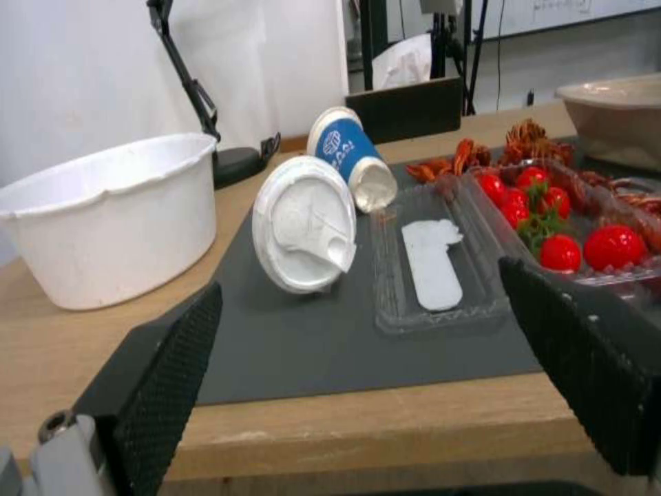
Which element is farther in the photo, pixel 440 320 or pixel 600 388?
pixel 440 320

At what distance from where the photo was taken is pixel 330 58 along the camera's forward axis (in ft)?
2.32

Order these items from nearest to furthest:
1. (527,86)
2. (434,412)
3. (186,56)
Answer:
(434,412)
(186,56)
(527,86)

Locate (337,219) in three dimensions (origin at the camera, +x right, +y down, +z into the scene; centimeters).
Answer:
(0.6, -2.0, 28.2)

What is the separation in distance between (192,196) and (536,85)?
9.726 ft

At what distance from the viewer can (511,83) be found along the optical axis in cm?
256.4

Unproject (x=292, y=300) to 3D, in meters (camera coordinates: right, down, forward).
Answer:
(-0.033, 0.033, 0.301)

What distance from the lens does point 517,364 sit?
0.21 meters

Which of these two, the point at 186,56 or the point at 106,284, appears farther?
the point at 186,56

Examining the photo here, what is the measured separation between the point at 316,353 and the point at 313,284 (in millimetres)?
53

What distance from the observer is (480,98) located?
2.59m

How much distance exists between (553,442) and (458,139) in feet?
1.72

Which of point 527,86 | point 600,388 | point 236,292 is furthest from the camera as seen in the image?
point 527,86

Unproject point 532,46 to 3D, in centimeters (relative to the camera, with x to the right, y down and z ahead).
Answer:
(150.3, -114.2, 246.9)

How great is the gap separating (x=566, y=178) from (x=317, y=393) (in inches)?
12.01

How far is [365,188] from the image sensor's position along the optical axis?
0.40 meters

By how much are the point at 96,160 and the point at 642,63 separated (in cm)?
353.2

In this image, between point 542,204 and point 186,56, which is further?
point 186,56

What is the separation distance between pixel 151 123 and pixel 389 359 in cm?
79.6

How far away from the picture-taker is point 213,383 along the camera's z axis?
23.8 cm

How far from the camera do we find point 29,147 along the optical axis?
2.742 ft

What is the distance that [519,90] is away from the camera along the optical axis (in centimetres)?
258.6

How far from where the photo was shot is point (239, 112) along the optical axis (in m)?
0.79
